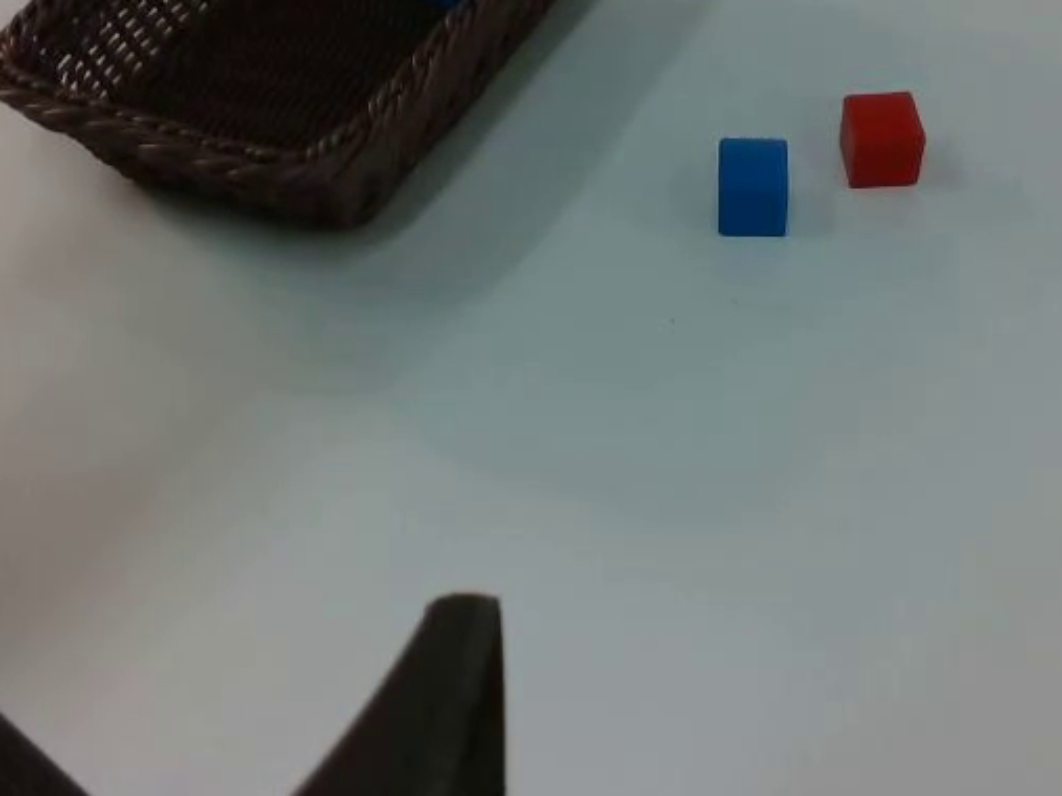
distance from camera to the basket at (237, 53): 0.62 metres.
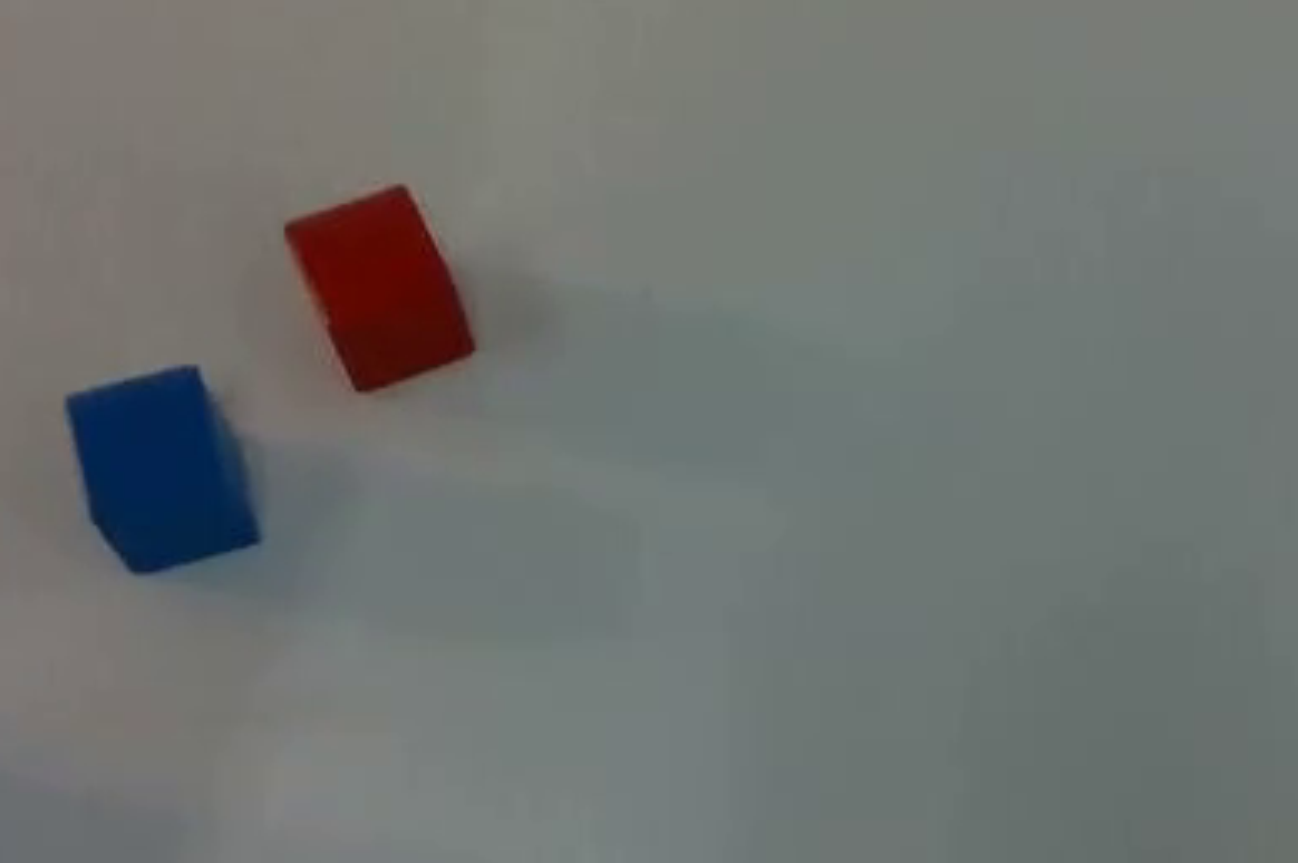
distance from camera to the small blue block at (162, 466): 0.42 metres.
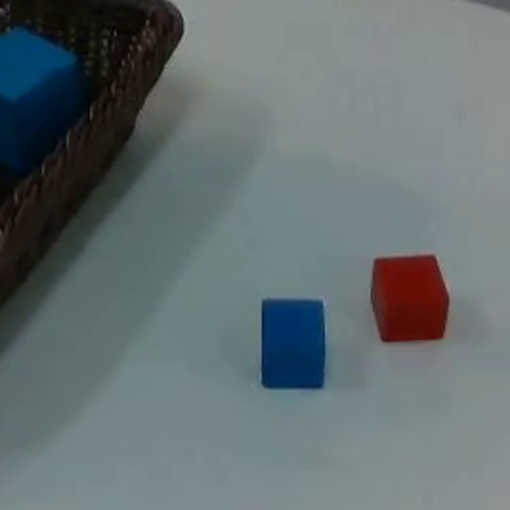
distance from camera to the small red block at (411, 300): 0.54 metres.
